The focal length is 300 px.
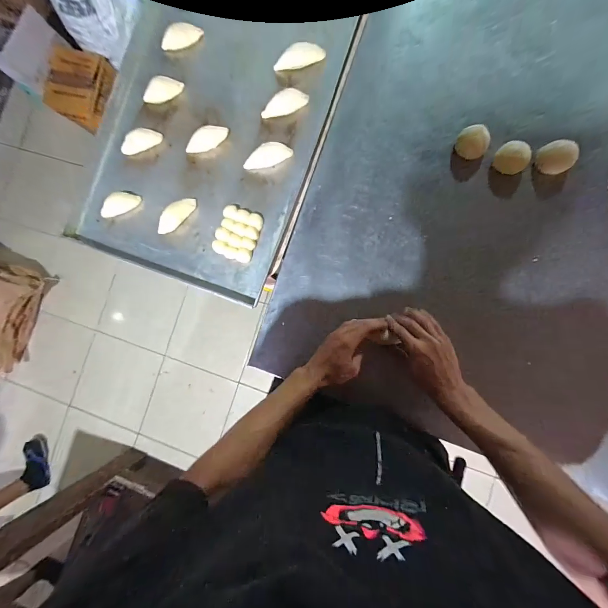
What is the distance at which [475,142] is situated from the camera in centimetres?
52.2

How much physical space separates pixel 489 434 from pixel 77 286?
2019 millimetres

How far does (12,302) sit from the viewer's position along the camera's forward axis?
1468 millimetres

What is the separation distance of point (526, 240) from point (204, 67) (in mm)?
721

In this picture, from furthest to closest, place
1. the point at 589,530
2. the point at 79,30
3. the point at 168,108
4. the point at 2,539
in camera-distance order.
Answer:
the point at 79,30
the point at 2,539
the point at 168,108
the point at 589,530

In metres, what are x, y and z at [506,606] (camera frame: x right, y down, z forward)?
(0.194, 0.290, 0.285)

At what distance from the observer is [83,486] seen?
1.13 meters

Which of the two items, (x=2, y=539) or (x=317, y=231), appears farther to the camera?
(x=2, y=539)

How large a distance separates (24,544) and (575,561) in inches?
53.66

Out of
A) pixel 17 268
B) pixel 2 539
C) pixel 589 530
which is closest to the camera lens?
pixel 589 530

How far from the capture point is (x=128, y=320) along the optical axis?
6.181ft

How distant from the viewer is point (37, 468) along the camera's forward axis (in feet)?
4.91

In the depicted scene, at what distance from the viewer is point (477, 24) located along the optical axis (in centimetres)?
56.6

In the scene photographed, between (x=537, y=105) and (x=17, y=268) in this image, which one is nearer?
(x=537, y=105)

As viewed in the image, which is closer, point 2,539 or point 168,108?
point 168,108

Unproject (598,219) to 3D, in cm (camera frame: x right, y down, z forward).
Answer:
(50.3, -14.4, 50.8)

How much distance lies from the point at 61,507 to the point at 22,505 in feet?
2.53

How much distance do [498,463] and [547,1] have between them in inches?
31.15

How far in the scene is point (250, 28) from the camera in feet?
1.99

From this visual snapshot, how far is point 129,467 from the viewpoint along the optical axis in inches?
52.85

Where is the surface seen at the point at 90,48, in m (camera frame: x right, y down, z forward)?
(-0.951, -1.134, 1.320)

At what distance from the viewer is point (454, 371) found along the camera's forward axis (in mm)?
448

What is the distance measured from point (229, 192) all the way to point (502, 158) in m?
0.51
